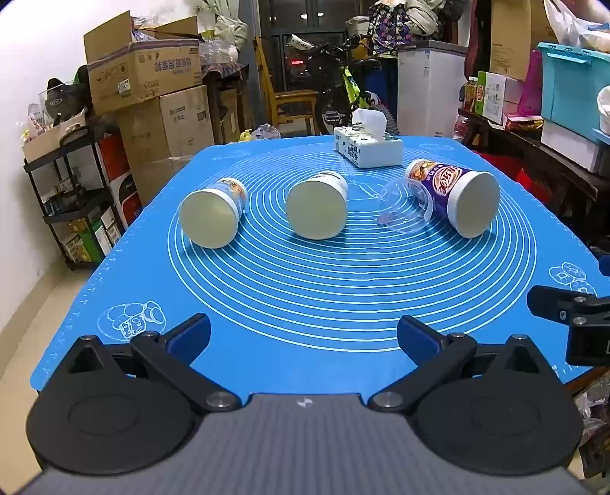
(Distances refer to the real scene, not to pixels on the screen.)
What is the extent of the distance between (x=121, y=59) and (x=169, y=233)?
0.83 metres

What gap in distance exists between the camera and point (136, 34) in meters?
0.71

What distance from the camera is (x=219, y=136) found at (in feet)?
4.56

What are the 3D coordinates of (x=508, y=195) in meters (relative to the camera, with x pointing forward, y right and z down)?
(0.394, 0.346, -0.092)

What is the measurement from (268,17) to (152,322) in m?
3.13

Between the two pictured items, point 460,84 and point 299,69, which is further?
point 299,69

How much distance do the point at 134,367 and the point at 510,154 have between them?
146.6cm

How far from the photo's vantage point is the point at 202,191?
0.28 metres

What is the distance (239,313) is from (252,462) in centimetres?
20.2

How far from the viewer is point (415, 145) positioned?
61.2 cm

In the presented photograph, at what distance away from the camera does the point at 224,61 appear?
125.2 cm

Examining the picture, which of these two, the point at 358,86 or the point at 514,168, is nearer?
the point at 514,168

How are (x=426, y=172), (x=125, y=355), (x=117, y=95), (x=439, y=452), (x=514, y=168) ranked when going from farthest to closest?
(x=514, y=168) > (x=117, y=95) > (x=426, y=172) > (x=125, y=355) > (x=439, y=452)

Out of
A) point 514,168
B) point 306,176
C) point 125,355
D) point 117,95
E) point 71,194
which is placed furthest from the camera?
point 514,168

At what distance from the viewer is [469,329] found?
0.20 m

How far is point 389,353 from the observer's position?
19.4 centimetres

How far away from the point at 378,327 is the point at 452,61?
1.61 meters

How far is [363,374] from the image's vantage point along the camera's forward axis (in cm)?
18.2

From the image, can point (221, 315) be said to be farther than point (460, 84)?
No

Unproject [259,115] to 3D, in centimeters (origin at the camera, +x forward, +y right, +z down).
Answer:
(210.3, -37.9, -107.2)

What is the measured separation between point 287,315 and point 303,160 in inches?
15.03

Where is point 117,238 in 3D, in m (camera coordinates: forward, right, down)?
(1.051, -0.824, -0.047)

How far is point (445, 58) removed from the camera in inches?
45.34
